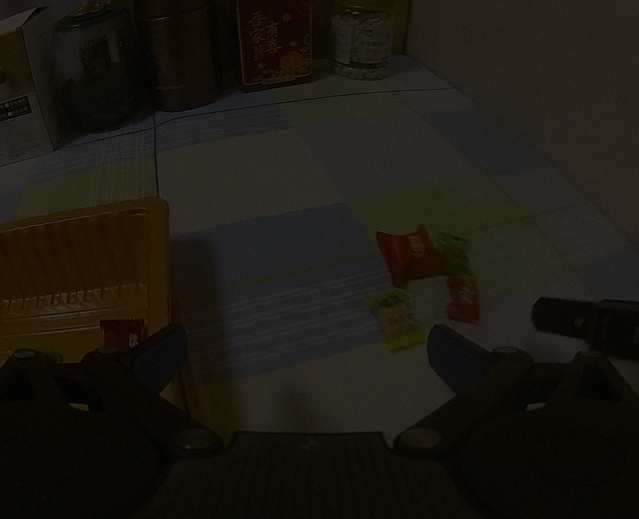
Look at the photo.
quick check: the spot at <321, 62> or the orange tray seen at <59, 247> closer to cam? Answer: The orange tray seen at <59, 247>.
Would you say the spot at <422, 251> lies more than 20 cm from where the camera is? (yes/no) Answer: Yes.
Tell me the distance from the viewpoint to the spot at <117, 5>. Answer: 36.7 cm.
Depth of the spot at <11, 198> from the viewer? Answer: 34.4 cm.
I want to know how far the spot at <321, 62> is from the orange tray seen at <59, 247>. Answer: 50.8 cm.
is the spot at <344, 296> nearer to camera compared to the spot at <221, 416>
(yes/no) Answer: No.
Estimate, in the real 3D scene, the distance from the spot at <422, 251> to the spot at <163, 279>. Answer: 18.6 cm.
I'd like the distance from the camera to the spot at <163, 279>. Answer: 21.7 cm.
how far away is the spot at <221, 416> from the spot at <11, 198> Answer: 36.4 cm.
